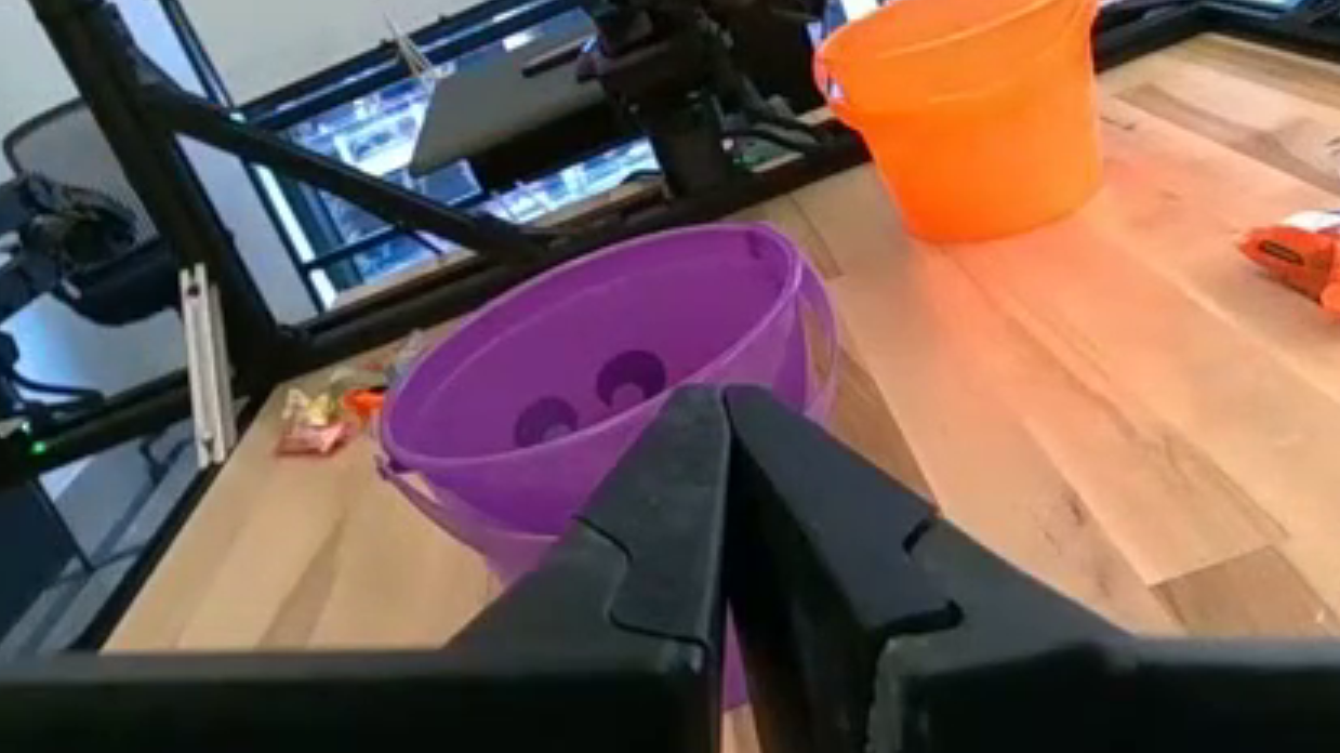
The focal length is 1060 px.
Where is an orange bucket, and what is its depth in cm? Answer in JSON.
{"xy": [958, 69], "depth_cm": 51.4}
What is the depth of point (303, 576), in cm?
51.2
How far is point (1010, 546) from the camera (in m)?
0.35
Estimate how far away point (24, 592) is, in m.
2.59
